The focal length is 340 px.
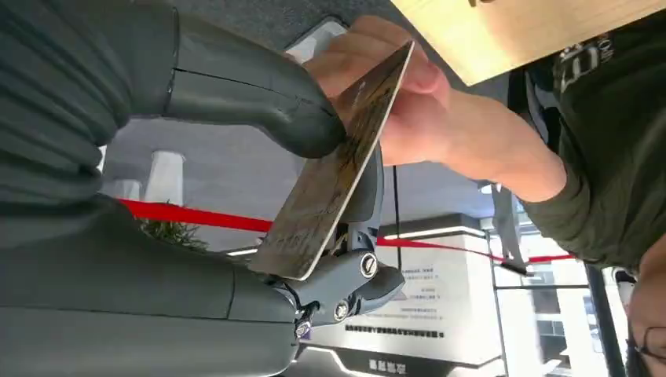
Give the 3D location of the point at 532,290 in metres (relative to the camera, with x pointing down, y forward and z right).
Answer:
(1.462, 4.947, 2.920)

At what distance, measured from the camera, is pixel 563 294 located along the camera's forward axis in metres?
4.697

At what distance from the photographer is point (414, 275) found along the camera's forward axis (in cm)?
521.0

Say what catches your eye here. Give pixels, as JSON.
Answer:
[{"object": "thin card", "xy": [338, 165]}]

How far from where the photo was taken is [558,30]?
1.574ft

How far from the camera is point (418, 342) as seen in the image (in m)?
4.929

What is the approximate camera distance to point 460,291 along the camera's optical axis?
475.3 cm

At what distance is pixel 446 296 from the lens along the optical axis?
484.8 centimetres

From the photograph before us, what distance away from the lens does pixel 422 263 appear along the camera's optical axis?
17.016 feet

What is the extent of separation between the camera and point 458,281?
4.805 meters
